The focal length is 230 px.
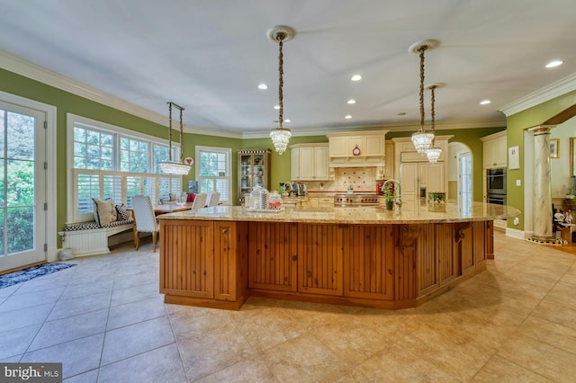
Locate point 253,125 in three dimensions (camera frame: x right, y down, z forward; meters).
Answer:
(-0.92, -1.75, 6.22)

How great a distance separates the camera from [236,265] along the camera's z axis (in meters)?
2.14

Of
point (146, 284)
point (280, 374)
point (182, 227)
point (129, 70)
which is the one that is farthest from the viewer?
point (129, 70)

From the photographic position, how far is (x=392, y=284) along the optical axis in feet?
6.95

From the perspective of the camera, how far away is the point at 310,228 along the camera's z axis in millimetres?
2240

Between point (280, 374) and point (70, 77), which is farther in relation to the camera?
point (70, 77)

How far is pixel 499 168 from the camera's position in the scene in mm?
5359

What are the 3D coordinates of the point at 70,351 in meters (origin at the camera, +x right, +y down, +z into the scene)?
(-1.47, 1.09, 1.59)

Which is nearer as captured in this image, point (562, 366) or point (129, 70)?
point (562, 366)

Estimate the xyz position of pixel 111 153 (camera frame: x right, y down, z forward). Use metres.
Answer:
(-3.32, -0.72, 4.41)

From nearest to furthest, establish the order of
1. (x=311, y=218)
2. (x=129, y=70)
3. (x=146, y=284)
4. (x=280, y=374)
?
(x=280, y=374) → (x=311, y=218) → (x=146, y=284) → (x=129, y=70)

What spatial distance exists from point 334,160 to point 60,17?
17.6ft

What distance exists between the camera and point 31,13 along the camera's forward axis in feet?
7.11

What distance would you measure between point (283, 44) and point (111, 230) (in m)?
4.04

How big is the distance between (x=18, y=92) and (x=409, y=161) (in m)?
7.16

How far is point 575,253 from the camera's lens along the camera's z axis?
3.75 metres

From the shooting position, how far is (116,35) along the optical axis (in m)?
2.46

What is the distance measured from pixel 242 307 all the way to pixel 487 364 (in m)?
1.83

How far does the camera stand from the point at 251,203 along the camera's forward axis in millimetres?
2600

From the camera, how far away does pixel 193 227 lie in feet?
7.30

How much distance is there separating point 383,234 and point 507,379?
1.11 metres

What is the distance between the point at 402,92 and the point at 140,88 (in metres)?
4.36

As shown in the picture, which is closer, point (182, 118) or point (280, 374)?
point (280, 374)
